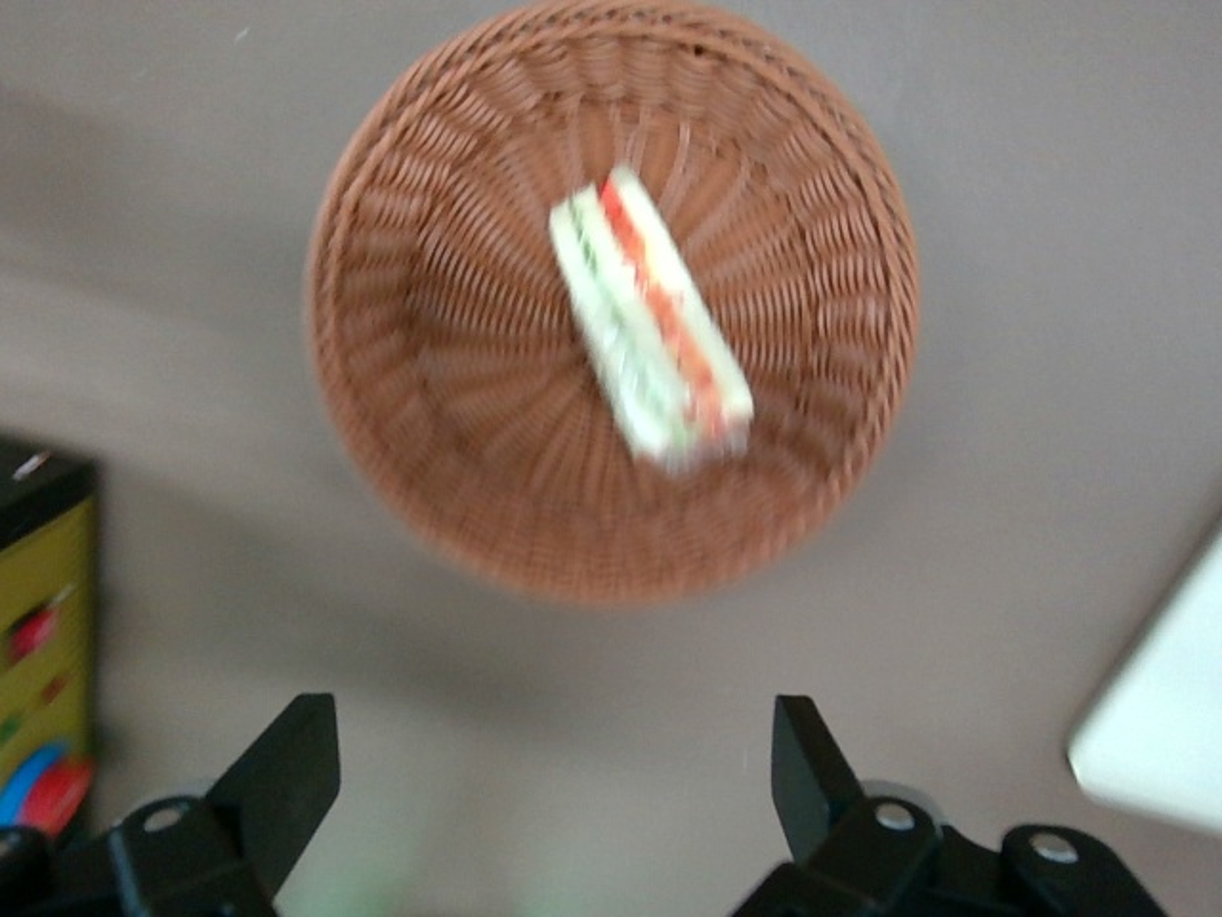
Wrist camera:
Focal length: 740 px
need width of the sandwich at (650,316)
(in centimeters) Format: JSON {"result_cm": 5.5}
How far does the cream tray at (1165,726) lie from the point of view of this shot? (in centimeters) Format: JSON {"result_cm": 50.4}
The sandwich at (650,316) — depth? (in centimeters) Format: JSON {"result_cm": 31.6}
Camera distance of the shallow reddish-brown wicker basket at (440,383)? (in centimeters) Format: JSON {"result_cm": 40.7}
